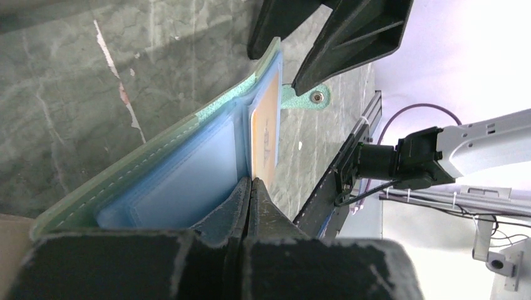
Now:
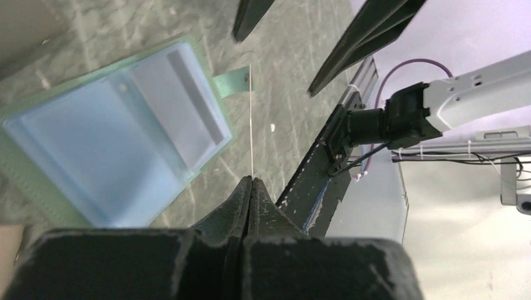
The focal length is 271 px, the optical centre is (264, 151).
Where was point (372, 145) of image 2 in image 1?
[369, 181]
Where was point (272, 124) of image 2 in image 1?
[300, 142]
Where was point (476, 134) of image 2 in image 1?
[461, 187]
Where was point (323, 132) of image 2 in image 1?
[336, 159]
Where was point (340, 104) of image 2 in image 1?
[352, 133]
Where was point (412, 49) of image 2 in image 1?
[420, 93]
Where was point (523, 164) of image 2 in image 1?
[500, 224]
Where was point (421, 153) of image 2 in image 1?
[408, 196]
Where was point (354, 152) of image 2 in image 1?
[356, 184]
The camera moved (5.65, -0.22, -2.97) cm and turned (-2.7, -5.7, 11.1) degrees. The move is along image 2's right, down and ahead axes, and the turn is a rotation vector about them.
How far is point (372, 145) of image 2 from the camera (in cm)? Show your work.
Match in image 1: (369, 181)
Lens distortion: small
With the camera's turn undone = (369, 181) rotated by (2.7, 5.7, -11.1) degrees = (404, 145)
Parallax in x = 404 - 372 = 32 px
Pixels from centre = 404 - 264 = 140 px
Depth = (focal length * move right - pixels from centre * move ahead) / parallax = (271 * 5.65 - 140 * (-2.97)) / 32 = (1531.15 - (-415.8)) / 32 = 1946.95 / 32 = 60.8 cm
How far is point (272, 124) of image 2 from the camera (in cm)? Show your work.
Match in image 1: (300, 142)
Lens distortion: small
With the camera's turn undone = (300, 142) rotated by (2.7, 5.7, -11.1) degrees = (324, 119)
Parallax in x = 324 - 272 = 52 px
Pixels from centre = 324 - 264 = 60 px
Depth = (focal length * move right - pixels from centre * move ahead) / parallax = (271 * 5.65 - 60 * (-2.97)) / 52 = (1531.15 - (-178.2)) / 52 = 1709.35 / 52 = 32.9 cm
